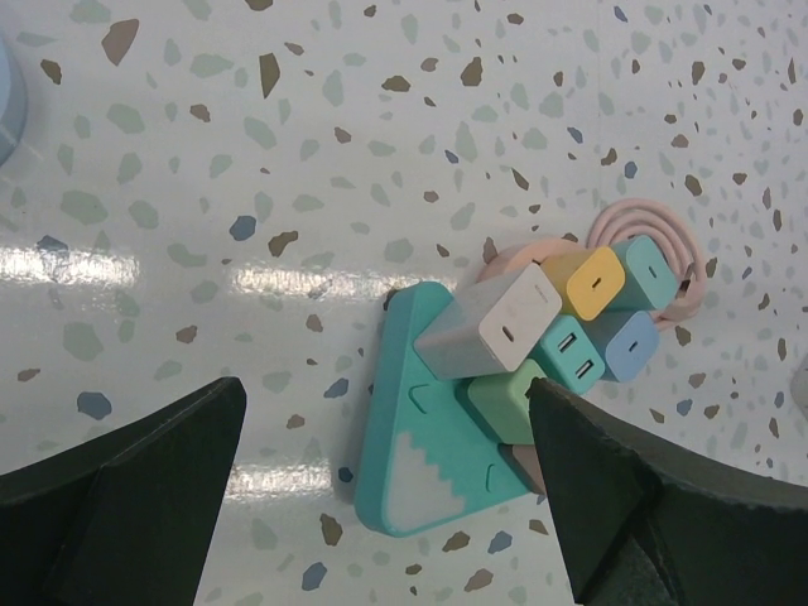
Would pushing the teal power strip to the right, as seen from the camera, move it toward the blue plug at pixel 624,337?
yes
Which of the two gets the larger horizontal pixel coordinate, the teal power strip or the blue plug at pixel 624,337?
the blue plug
